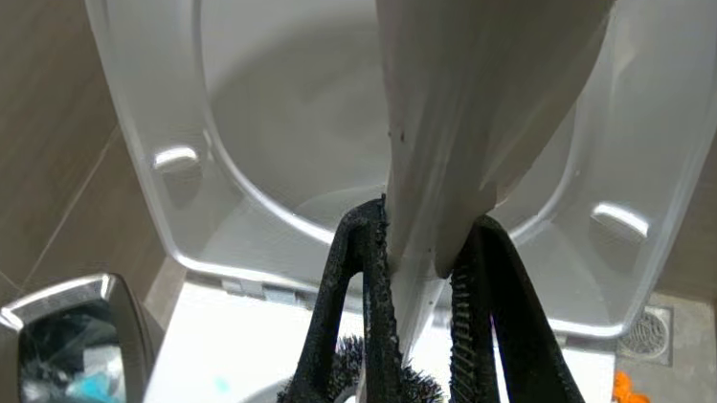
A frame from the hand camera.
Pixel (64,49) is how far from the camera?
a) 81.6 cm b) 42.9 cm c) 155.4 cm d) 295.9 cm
a
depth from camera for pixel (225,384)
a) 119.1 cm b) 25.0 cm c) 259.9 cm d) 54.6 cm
d
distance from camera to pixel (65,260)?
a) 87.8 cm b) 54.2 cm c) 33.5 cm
a
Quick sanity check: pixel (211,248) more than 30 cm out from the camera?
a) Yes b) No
a
